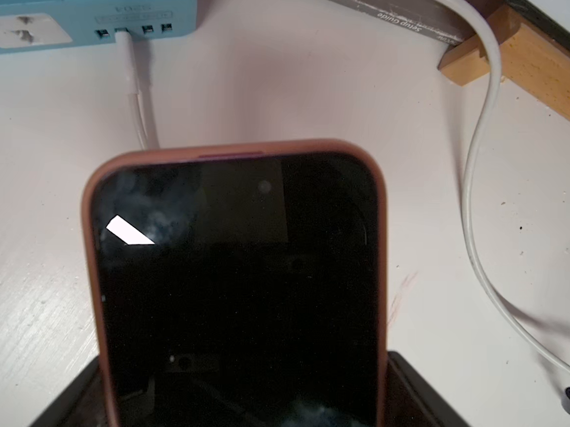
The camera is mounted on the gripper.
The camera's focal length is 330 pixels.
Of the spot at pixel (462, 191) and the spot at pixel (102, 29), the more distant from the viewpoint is the spot at pixel (462, 191).
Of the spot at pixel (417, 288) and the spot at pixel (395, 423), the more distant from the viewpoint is the spot at pixel (417, 288).
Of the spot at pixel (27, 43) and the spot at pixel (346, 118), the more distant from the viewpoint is the spot at pixel (346, 118).
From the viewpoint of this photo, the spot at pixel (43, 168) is 157 mm away.
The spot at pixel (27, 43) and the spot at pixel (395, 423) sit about 201 mm from each other.
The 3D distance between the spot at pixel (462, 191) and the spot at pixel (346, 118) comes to 90 mm.
